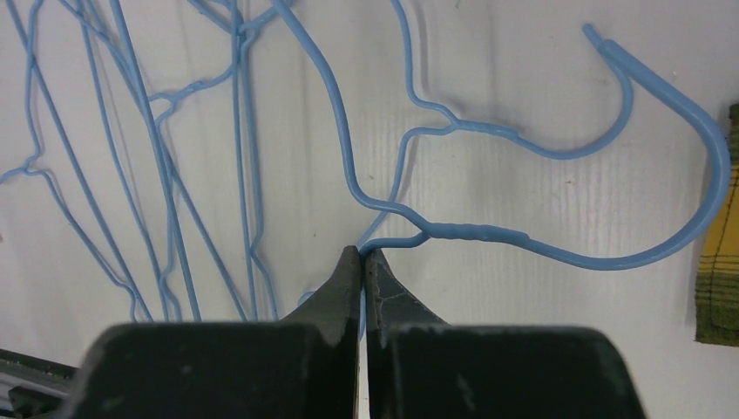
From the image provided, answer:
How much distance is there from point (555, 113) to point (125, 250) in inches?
14.44

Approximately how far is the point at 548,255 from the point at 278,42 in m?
0.206

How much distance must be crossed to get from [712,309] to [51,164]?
506 millimetres

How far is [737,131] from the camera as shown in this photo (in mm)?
157

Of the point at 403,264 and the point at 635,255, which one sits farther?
the point at 403,264

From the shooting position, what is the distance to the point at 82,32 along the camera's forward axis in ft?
0.979

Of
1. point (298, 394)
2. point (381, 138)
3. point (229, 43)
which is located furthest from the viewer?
point (229, 43)

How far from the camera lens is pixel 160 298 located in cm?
33.9

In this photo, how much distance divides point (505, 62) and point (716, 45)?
0.085 m

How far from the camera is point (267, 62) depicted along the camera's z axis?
0.243 metres

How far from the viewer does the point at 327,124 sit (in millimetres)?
238

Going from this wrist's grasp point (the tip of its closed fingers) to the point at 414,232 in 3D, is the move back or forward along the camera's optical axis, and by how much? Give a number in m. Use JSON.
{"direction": "forward", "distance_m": 0.084}

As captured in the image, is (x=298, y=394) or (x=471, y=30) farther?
(x=471, y=30)

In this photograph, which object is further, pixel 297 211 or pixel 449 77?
pixel 297 211

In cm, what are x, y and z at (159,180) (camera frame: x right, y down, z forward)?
(-17.1, -2.5, 30.7)

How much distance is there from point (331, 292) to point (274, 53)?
19.5 cm

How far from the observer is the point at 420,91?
0.695 feet

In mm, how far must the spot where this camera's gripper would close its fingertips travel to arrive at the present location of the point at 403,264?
97

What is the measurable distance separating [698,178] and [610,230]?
43mm

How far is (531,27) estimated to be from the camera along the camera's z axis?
184 millimetres

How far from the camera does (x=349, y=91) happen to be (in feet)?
0.746

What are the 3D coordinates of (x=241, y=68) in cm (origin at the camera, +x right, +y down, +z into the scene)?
(-8.4, -9.5, 25.1)

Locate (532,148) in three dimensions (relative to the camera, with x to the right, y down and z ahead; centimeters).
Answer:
(8.6, -3.3, 19.7)

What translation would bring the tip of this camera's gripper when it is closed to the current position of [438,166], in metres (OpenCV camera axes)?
(0.043, -0.043, 0.069)

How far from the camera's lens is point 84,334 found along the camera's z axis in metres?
0.408

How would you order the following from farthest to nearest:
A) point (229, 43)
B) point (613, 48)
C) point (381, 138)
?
1. point (229, 43)
2. point (381, 138)
3. point (613, 48)

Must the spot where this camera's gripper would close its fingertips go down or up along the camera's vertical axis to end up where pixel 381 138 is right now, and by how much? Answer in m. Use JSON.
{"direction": "up", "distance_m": 0.060}
